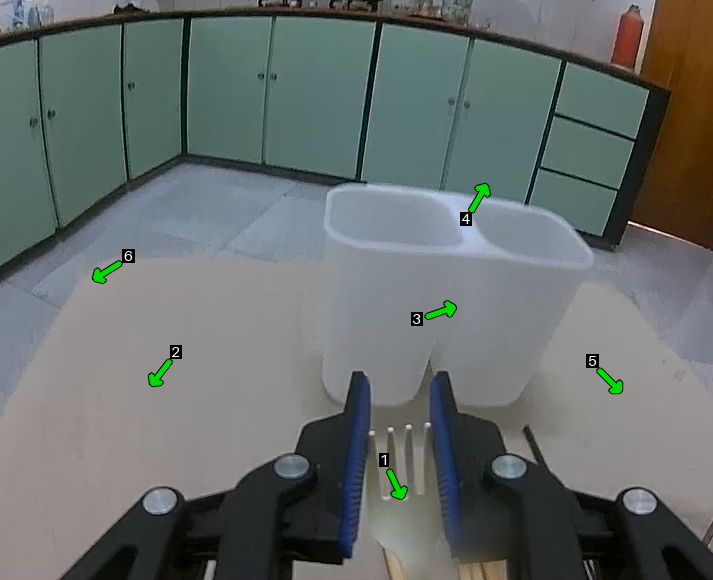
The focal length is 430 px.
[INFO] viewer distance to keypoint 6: 351 mm
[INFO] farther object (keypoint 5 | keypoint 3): Keypoint 5
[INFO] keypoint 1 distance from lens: 105 mm
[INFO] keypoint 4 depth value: 1714 mm
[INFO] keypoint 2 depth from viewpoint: 265 mm
